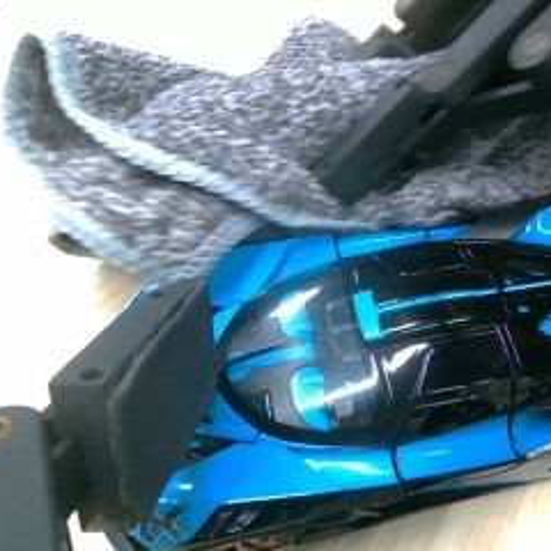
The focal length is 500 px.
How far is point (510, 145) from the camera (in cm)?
12.4
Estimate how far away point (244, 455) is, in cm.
9.2
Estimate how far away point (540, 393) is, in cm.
9.9
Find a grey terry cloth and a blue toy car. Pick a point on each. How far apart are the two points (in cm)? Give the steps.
Grey terry cloth: pixel (171, 145), depth ≈ 10.9 cm
Blue toy car: pixel (396, 407), depth ≈ 9.5 cm
Difference across the image ≈ 7.2 cm
Depth difference = 10.9 − 9.5 = 1.4 cm
Total distance = √(difference across the image² + depth difference²) = √(7.2² + 1.4²) = 7.3 cm
